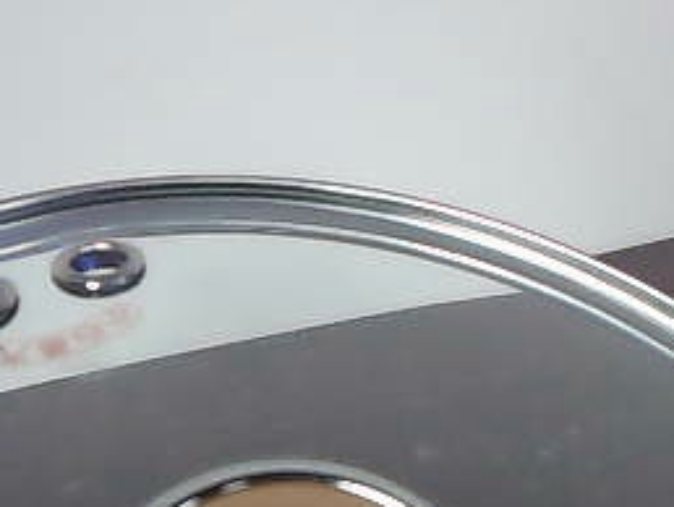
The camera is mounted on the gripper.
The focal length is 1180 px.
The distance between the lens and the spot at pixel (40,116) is 33 inches.
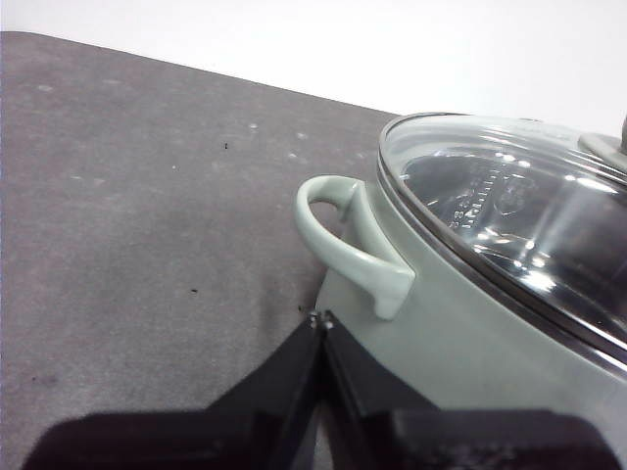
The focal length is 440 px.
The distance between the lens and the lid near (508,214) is 13 inches.
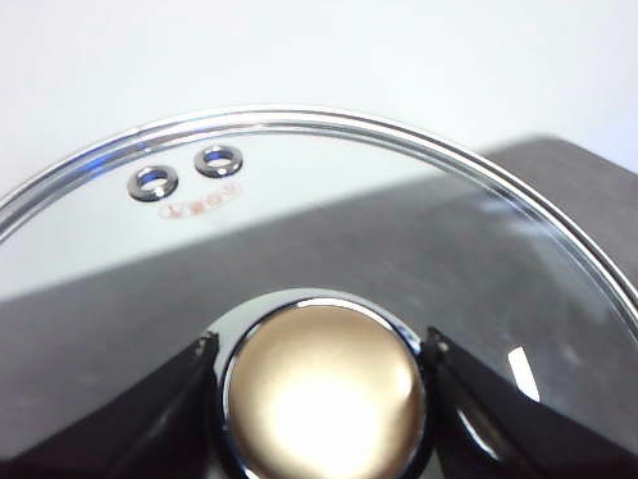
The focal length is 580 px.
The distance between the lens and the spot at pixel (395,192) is 41 inches.
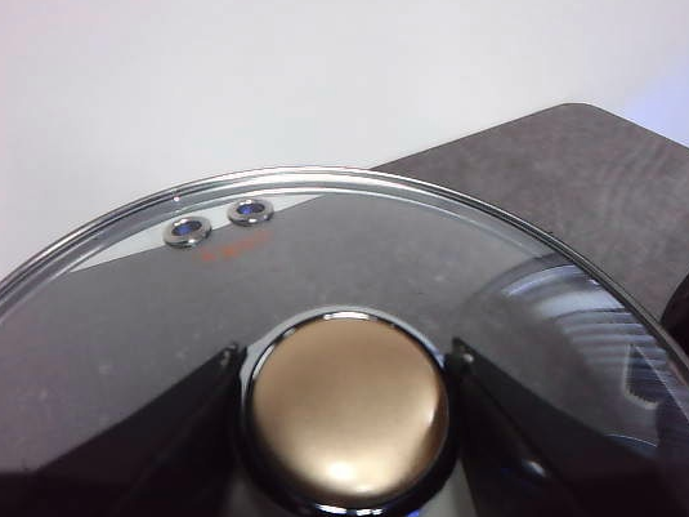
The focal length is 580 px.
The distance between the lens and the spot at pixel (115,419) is 6 inches.
